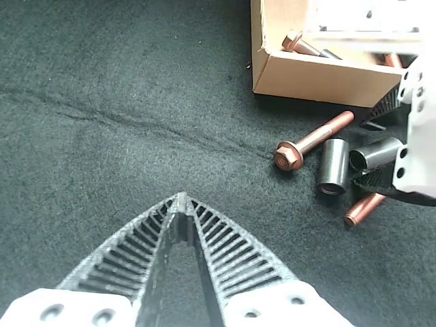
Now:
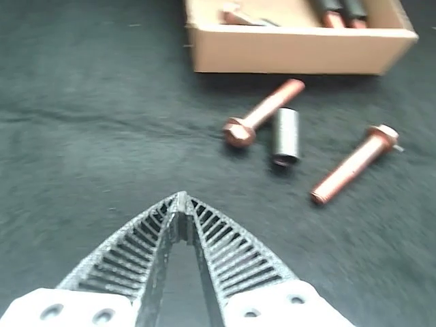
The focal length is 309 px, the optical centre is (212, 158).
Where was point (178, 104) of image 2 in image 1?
[231, 121]
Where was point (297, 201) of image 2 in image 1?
[339, 232]
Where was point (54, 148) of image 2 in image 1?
[113, 149]
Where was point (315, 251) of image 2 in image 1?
[353, 285]
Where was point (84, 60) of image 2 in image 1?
[148, 69]
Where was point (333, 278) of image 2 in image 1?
[369, 315]
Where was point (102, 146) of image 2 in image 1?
[157, 153]
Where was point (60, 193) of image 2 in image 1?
[116, 192]
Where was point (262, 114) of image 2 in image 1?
[311, 140]
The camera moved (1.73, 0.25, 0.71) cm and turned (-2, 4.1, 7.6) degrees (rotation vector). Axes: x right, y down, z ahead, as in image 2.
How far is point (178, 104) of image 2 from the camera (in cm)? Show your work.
Match in image 1: (231, 121)
Lens distortion: small
Corrected for the turn = (231, 121) rotated by (2, -4.1, -7.6) degrees = (203, 109)
Parallax in x = 203 − 178 = 25 px
Pixels from centre = 203 − 212 = -9 px
Depth = (focal length × move right − pixels from centre × move ahead) ÷ parallax = (309 × 1.73 − (-9) × 0.71) ÷ 25 = (534.57 − (-6.39)) ÷ 25 = 540.96 ÷ 25 = 21.6 cm
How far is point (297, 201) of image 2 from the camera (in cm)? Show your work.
Match in image 1: (339, 232)
Lens distortion: small
Corrected for the turn = (339, 232) rotated by (2, -4.1, -7.6) degrees = (321, 204)
Parallax in x = 321 − 297 = 24 px
Pixels from centre = 321 − 212 = 109 px
Depth = (focal length × move right − pixels from centre × move ahead) ÷ parallax = (309 × 1.73 − 109 × 0.71) ÷ 24 = (534.57 − 77.39) ÷ 24 = 457.18 ÷ 24 = 19.0 cm
